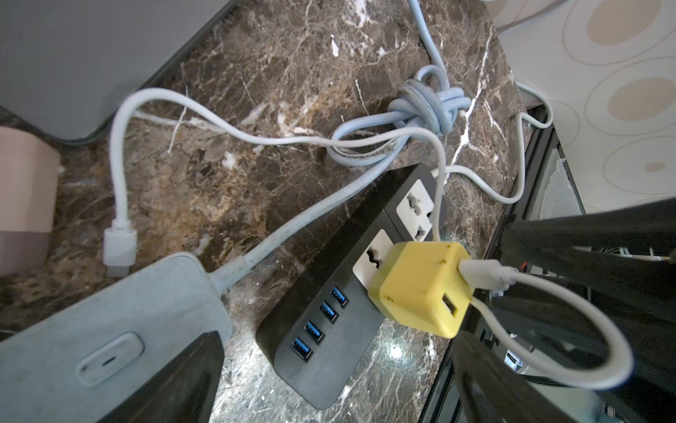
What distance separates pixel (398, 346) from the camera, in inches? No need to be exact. 8 inches
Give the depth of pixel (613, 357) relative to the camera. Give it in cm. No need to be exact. 7 centimetres
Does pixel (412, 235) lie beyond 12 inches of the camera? no
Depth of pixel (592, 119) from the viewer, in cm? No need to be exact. 37 centimetres
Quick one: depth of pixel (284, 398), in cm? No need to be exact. 14 centimetres
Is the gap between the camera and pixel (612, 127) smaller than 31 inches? yes
